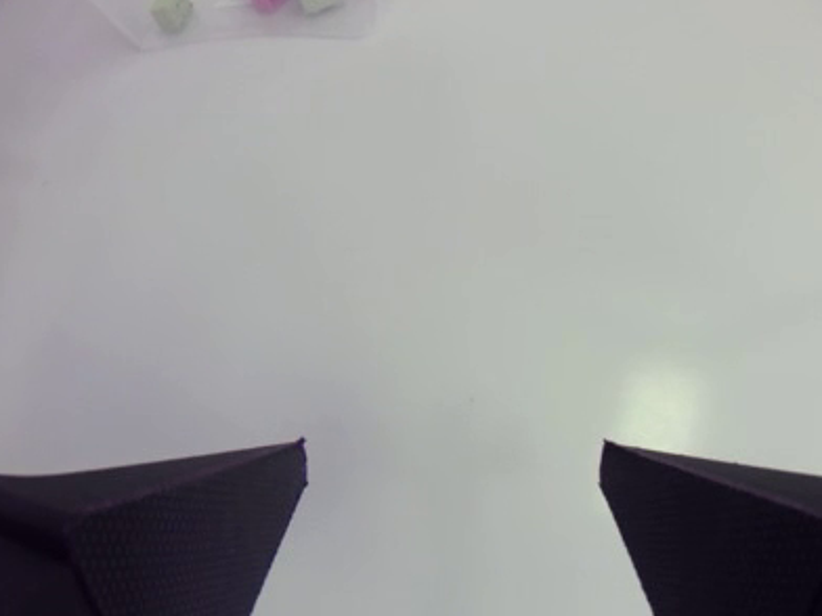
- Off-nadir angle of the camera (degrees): 14
